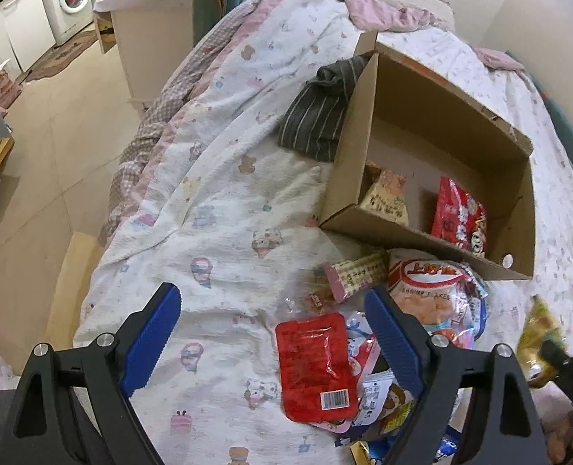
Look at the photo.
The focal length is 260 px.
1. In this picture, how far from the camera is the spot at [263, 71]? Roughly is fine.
about 33cm
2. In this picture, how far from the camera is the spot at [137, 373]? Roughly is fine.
about 6cm
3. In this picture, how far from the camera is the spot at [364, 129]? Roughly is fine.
about 20cm
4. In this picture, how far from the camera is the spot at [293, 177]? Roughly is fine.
about 29cm
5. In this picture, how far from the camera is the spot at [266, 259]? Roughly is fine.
about 24cm
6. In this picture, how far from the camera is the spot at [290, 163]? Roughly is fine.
about 30cm
